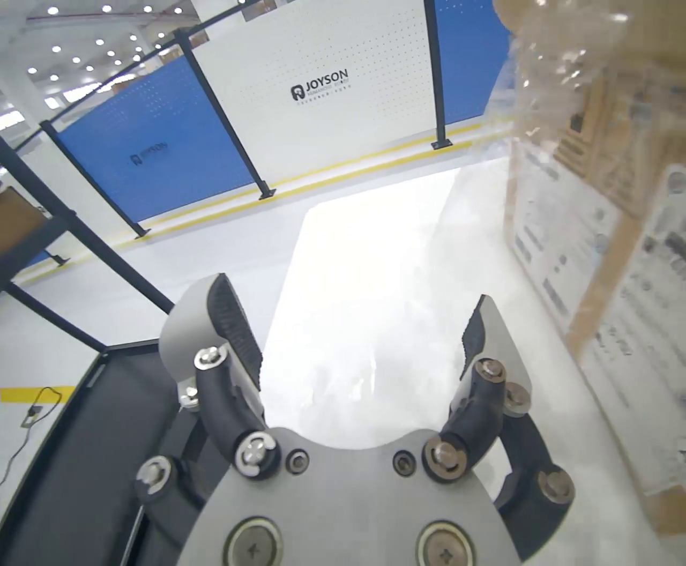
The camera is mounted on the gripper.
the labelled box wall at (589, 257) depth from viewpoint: 13 centimetres
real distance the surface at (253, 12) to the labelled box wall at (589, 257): 214 centimetres
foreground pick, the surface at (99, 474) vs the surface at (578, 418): the surface at (578, 418)
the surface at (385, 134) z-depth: 196 centimetres
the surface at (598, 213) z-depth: 11 centimetres
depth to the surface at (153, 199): 217 centimetres
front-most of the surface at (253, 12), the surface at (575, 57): the surface at (575, 57)
